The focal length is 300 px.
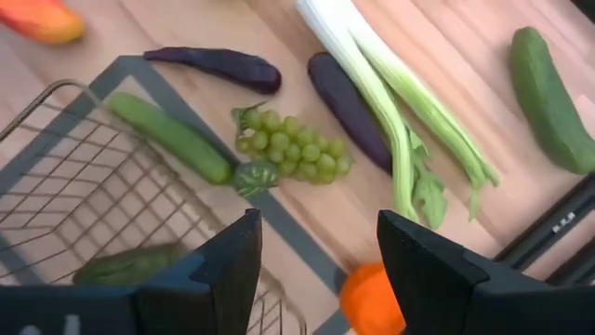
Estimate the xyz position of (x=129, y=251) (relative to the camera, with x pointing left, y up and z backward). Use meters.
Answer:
(0.192, -0.094, -0.346)

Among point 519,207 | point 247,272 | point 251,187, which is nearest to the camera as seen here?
point 247,272

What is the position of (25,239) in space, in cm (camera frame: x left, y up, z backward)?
(32.4, -8.3, -35.8)

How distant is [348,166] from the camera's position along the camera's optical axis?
31.1 centimetres

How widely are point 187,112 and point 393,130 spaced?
0.235m

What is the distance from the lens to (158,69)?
0.358 meters

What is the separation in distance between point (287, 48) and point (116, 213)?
0.280 meters

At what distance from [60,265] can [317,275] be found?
0.998 feet

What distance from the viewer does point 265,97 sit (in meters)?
0.352

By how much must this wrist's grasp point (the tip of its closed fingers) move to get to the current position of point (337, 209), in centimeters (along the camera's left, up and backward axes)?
(-3.6, -2.6, -23.6)

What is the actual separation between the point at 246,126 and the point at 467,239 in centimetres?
27.5

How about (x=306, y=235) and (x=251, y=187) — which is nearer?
(x=251, y=187)

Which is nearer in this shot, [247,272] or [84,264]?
[247,272]

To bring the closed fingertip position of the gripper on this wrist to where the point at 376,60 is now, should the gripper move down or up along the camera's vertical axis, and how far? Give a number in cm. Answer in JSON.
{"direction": "up", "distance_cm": 13.5}

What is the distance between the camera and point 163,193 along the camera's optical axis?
35.3 centimetres

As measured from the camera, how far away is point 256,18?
0.356 meters

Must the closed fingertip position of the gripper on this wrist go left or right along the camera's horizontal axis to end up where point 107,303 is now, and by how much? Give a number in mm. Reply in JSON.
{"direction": "left", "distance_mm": 33}

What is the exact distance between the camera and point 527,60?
0.316 metres

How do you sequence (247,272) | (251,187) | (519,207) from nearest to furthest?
1. (247,272)
2. (251,187)
3. (519,207)

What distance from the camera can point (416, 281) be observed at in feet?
0.261

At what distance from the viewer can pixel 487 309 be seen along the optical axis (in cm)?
5.5

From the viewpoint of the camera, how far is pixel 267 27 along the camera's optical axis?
355 mm

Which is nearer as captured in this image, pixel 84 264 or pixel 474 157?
pixel 474 157

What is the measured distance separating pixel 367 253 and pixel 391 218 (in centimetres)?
26.4

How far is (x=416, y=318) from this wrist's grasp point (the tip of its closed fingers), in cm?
4.2

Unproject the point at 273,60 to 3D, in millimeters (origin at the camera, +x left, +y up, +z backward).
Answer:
(26, 129, -354)

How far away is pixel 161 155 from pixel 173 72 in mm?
101
